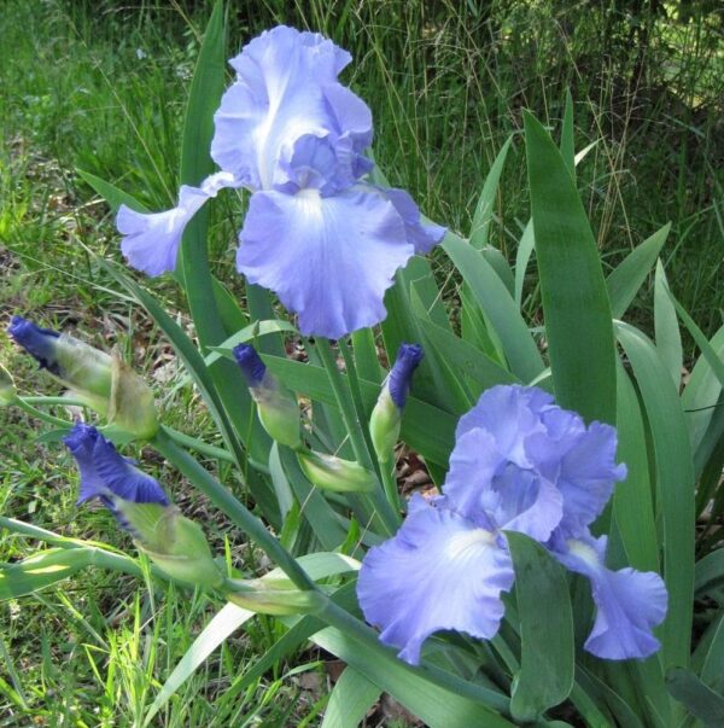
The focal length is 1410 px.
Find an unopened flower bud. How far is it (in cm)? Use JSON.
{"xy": [141, 508], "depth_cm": 54.4}
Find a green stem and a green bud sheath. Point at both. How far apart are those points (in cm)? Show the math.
Green stem: pixel (356, 434), depth: about 63.2 cm
Green bud sheath: pixel (171, 542), depth: about 54.9 cm
Difference in the image plane: about 8.1 cm
Depth difference = 63.2 - 54.9 = 8.3 cm
Distance = sqrt(difference in the image plane^2 + depth difference^2) = sqrt(8.1^2 + 8.3^2) = 11.6 cm
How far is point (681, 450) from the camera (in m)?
0.70
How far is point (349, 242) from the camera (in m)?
0.55
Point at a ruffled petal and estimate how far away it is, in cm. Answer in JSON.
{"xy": [325, 255], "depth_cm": 54.7}
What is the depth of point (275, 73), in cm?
61.4
